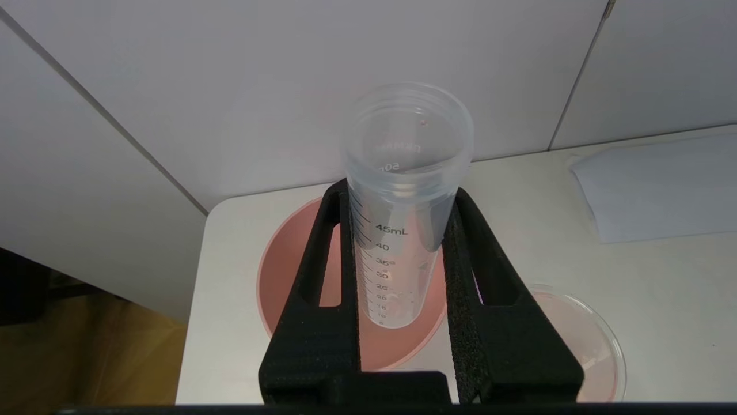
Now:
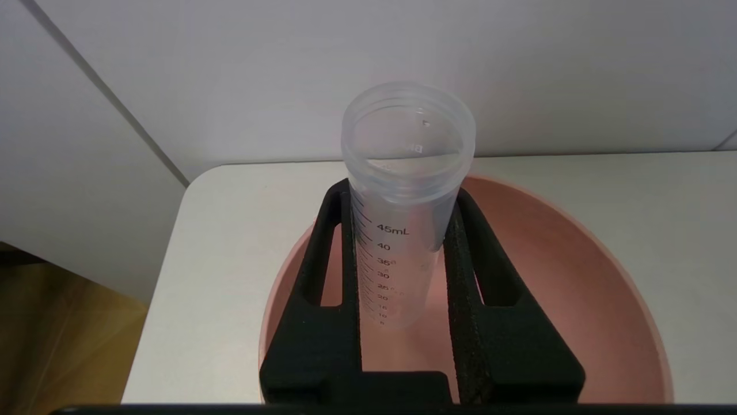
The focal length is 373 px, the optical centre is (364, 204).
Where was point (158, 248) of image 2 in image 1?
[189, 264]
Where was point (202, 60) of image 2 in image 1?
[212, 142]
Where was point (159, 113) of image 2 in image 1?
[188, 173]
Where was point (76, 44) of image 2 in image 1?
[143, 143]
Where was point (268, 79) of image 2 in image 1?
[251, 147]
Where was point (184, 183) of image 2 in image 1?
[204, 212]
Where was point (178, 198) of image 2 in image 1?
[202, 224]
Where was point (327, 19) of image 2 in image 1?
[278, 115]
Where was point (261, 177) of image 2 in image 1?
[255, 204]
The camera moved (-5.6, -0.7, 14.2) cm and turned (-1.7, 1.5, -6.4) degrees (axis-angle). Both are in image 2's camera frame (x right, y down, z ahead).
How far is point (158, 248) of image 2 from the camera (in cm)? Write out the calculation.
Same point in image 1: (189, 264)
Lens distortion: small
Corrected for the turn = (189, 264) rotated by (1.7, -1.5, 6.4) degrees = (173, 233)
Shift in x = 173 - 158 = 15 px
Pixels from centre = 173 - 364 = -191 px
Depth = (focal length * move right - pixels from centre * move ahead) / shift = (373 * (-5.6) - (-191) * 14.2) / 15 = (-2088.8 - (-2712.2)) / 15 = 623.4 / 15 = 41.6 cm
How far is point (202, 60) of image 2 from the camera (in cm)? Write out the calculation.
Same point in image 1: (212, 142)
Lens distortion: small
Corrected for the turn = (212, 142) rotated by (1.7, -1.5, 6.4) degrees = (208, 112)
Shift in y = 112 - 60 = 52 px
Pixels from centre = 112 - 204 = -92 px
Depth = (focal length * move down - pixels from centre * move ahead) / shift = (373 * (-0.7) - (-92) * 14.2) / 52 = (-261.1 - (-1306.4)) / 52 = 1045.3 / 52 = 20.1 cm
